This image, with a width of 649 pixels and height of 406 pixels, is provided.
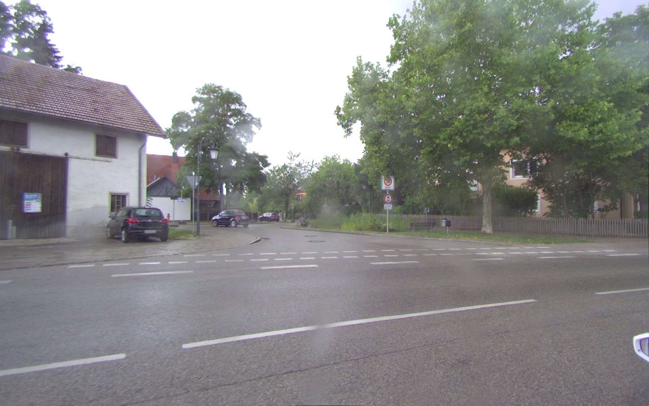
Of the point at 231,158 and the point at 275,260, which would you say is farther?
the point at 231,158

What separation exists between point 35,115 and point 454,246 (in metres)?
18.6

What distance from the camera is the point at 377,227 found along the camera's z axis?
22301mm

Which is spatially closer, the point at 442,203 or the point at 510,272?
the point at 510,272

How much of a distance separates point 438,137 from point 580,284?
9.46 metres

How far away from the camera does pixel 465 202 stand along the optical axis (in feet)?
83.3

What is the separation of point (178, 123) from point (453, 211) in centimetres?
2883

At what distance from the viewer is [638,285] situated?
6559 mm

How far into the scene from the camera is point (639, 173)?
15974 millimetres

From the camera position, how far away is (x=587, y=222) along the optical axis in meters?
18.8

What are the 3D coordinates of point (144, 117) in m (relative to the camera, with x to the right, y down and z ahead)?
(-10.20, -4.69, 18.60)

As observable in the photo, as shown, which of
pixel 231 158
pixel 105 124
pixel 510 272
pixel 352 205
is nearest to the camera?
pixel 510 272

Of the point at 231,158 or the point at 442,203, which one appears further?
the point at 231,158

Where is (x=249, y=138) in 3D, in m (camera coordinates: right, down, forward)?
(-9.39, -7.75, 40.37)

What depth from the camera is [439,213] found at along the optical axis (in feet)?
89.5

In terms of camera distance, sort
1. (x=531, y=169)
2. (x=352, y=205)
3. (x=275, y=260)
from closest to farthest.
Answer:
(x=275, y=260)
(x=531, y=169)
(x=352, y=205)

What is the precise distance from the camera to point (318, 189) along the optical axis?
54.2 metres

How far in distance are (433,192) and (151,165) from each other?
130 ft

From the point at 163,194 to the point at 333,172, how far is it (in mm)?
25786

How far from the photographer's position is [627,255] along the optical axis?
1065cm

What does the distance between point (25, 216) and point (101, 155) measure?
4.02 m

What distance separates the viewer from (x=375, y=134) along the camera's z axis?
55.4 ft

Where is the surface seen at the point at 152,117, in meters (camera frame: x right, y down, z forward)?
(-9.89, -4.76, 18.84)
